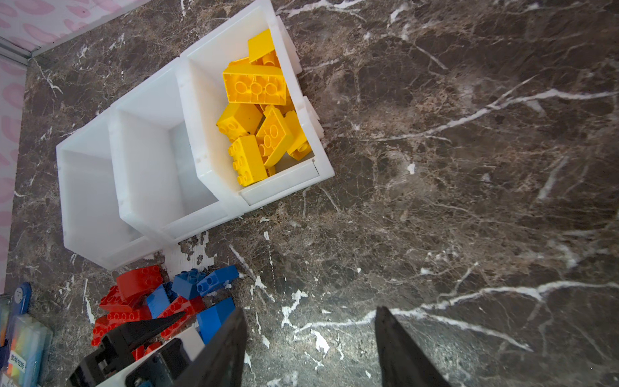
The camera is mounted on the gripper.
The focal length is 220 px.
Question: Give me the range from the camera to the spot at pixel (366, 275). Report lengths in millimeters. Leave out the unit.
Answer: 251

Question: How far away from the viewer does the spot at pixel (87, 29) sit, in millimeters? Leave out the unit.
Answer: 462

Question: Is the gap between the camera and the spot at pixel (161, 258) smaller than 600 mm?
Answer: Yep

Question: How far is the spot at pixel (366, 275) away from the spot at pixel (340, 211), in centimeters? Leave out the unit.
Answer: 7.2

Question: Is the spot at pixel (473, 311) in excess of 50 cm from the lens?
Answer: Nope

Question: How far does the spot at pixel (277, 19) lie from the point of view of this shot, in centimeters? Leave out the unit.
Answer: 22.6

